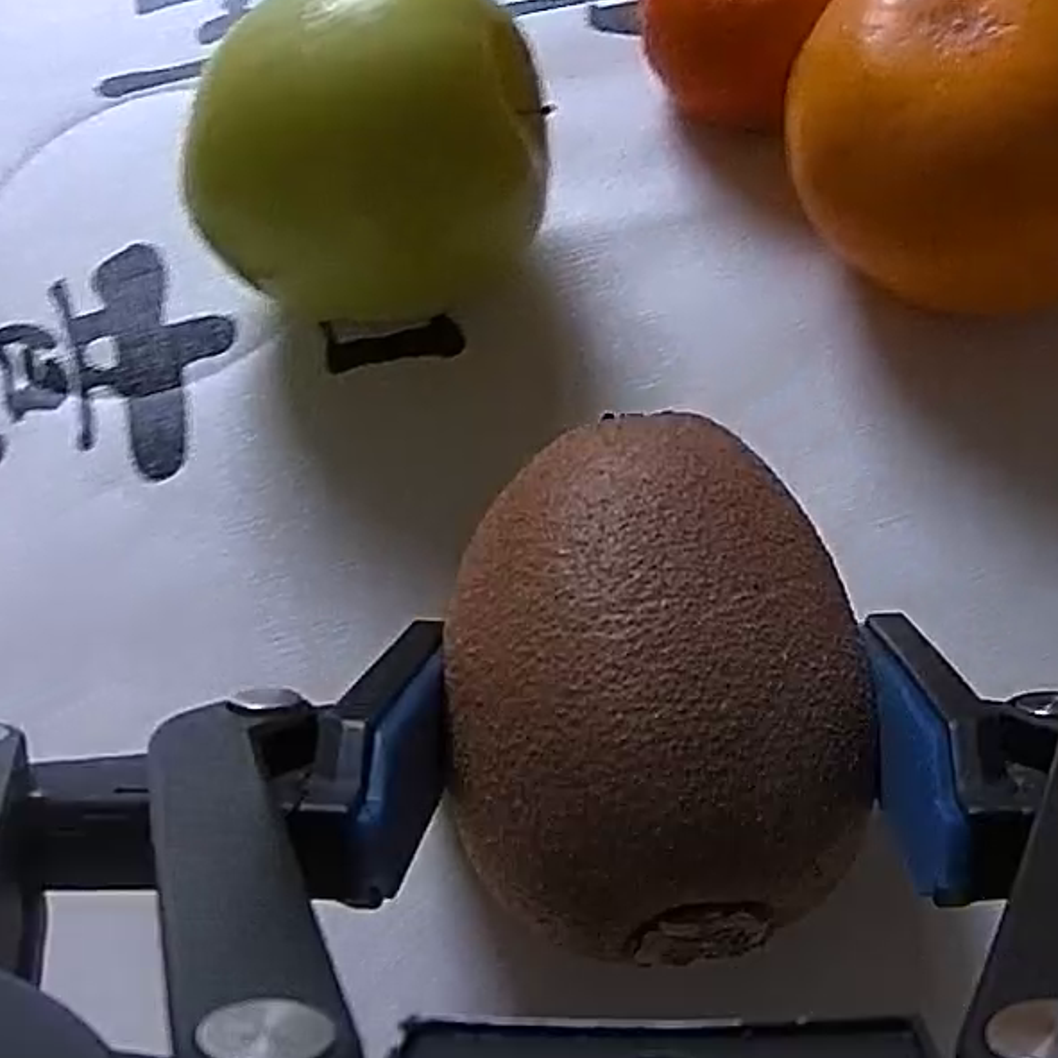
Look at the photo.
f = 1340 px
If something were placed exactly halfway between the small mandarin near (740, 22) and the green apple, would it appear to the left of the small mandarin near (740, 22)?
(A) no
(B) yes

B

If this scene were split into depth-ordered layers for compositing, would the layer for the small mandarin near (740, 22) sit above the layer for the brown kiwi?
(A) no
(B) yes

A

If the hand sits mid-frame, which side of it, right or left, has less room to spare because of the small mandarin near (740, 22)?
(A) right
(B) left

A

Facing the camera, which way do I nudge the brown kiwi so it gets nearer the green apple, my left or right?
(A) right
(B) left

A

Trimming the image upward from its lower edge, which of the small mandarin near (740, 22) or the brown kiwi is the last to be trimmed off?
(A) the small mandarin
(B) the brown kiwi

A

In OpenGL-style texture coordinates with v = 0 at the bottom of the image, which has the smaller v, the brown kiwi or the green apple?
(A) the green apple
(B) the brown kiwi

B

